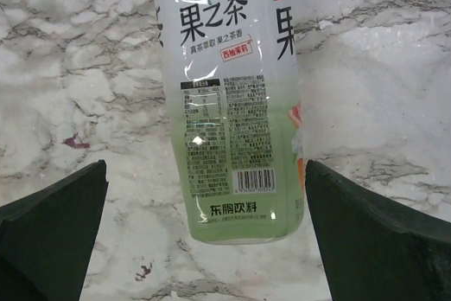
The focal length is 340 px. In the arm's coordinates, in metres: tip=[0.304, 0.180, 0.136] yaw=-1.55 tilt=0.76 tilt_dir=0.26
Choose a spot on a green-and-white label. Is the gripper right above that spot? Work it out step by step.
Green-and-white label: at (231, 89)
Spot straight below the gripper: (226, 149)
Gap right in the picture ≈ 0.004 m
Gap up in the picture ≈ 0.034 m
Picture right, in the arm's axes = (cos(yaw), sin(yaw)) = (cos(-1.55), sin(-1.55)) = (0.021, -1.000)
Picture up, in the arm's axes = (-sin(yaw), cos(yaw)) = (1.000, 0.021)
Move = gap right × picture right + gap up × picture up = 0.004 × (0.021, -1.000) + 0.034 × (1.000, 0.021) = (0.034, -0.003) m
Goal = tip + move = (0.304, 0.180) + (0.034, -0.003) = (0.338, 0.177) m
Distance to move = √(0.034² + (-0.003)²) = 0.034 m
Lined up (within 0.02 m)? 0.034 ≥ 0.02, so no
